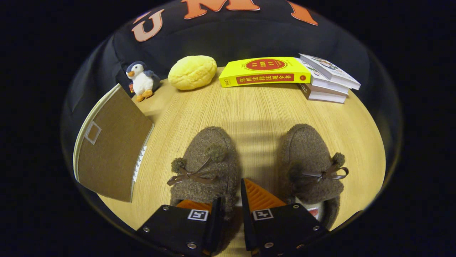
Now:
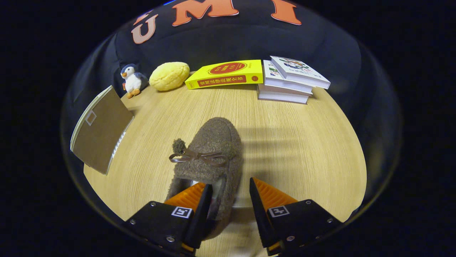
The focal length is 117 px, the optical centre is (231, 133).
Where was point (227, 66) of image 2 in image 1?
[264, 62]
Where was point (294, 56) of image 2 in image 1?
[317, 55]
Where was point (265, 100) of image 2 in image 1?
[314, 100]
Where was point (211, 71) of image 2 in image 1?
[247, 67]
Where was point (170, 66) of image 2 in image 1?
[197, 59]
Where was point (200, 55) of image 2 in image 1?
[221, 50]
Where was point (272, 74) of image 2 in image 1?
[316, 74]
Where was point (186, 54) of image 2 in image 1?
[204, 49]
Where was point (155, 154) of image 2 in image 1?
hidden
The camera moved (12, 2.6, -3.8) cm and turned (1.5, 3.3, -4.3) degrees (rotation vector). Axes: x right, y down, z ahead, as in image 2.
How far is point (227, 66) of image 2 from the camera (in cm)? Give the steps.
Same point in image 1: (264, 62)
Lens distortion: too large to triangulate
Estimated depth ~ 35.5 cm
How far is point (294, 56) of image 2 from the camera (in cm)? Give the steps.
Same point in image 1: (317, 55)
Lens distortion: too large to triangulate
Estimated depth ~ 37.5 cm
